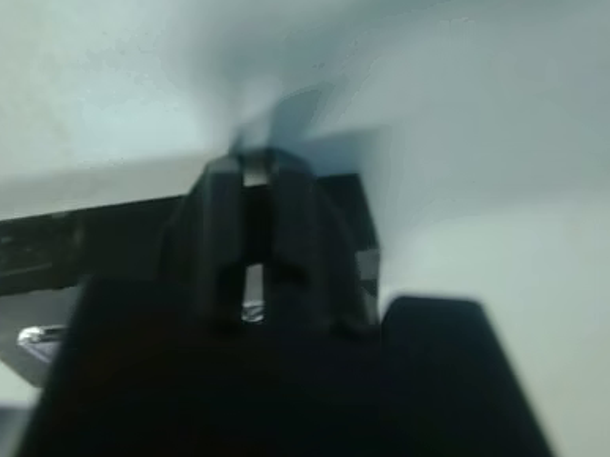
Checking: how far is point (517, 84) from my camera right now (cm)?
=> approx. 11.3 cm
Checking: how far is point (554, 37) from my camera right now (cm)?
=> approx. 10.4 cm
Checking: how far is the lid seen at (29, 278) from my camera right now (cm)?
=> approx. 11.0 cm
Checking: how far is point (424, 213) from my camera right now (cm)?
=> approx. 14.4 cm
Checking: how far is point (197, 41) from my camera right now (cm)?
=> approx. 9.4 cm
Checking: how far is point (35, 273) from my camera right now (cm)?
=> approx. 11.1 cm
